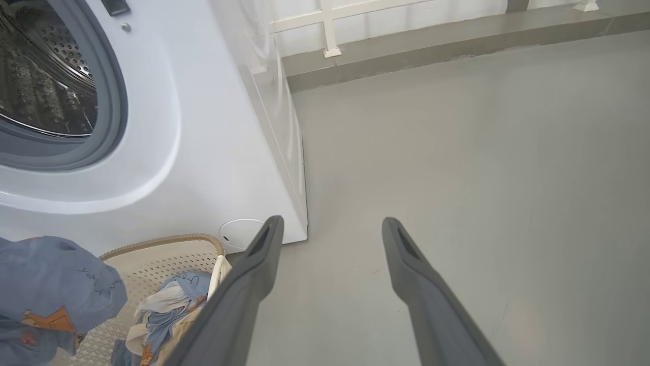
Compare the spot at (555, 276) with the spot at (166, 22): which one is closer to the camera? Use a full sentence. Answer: Between the spot at (166, 22) and the spot at (555, 276), the nearer to the camera turns out to be the spot at (166, 22).
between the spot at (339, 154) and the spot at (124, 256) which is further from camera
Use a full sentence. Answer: When the spot at (339, 154) and the spot at (124, 256) are compared by camera distance, the farther is the spot at (339, 154).
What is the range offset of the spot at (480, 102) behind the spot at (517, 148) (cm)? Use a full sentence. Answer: The depth gap between the spot at (517, 148) and the farther spot at (480, 102) is 15.0 centimetres.
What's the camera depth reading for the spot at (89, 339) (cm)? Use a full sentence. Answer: From where the picture was taken, the spot at (89, 339) is about 39.2 centimetres away.
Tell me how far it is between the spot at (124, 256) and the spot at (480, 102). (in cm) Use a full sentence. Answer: The Euclidean distance from the spot at (124, 256) to the spot at (480, 102) measures 94.3 centimetres.
